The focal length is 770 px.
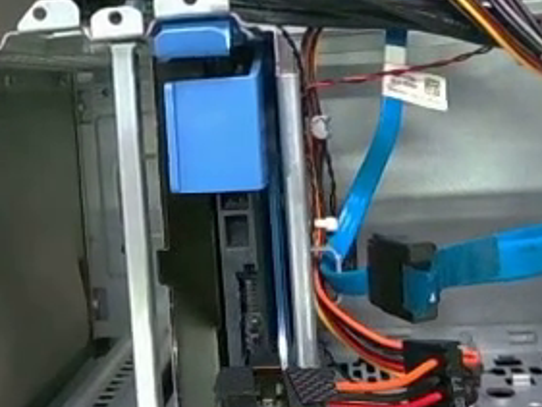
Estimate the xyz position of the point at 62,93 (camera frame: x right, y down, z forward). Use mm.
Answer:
(-88, -46, 315)

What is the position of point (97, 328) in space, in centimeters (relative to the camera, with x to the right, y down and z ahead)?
(-7.7, 5.5, 34.2)

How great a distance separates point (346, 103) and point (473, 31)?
8.2 centimetres

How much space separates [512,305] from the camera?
0.338m

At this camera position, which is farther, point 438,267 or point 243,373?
point 438,267

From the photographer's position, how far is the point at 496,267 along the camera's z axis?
21.2cm

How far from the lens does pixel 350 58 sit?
12.83 inches

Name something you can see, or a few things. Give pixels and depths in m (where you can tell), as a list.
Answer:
- blue data cable (494, 257)
- disk (247, 253): 0.182 m
- drive cage (130, 217): 0.183 m

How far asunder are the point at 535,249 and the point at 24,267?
0.528 feet

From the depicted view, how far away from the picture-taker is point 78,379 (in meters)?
0.304

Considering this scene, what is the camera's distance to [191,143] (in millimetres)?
175

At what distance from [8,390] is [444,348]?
0.420ft

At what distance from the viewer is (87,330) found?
0.330 m

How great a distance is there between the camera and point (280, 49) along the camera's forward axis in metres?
0.185

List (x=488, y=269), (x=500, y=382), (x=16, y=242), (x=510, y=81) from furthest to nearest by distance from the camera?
(x=510, y=81)
(x=500, y=382)
(x=16, y=242)
(x=488, y=269)

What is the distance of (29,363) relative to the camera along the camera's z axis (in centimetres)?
25.4

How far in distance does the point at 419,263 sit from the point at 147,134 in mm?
88

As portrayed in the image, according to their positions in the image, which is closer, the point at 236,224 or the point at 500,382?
the point at 236,224
